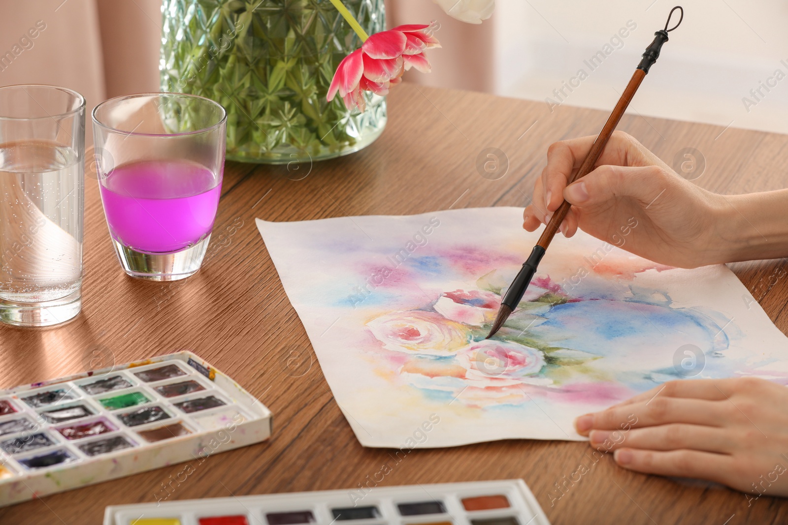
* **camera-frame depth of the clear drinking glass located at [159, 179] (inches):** 26.3
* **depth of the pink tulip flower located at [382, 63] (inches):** 26.1
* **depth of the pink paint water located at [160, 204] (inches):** 25.9
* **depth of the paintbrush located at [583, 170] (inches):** 27.6
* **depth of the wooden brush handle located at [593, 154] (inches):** 27.6
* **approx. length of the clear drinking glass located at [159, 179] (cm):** 10.7
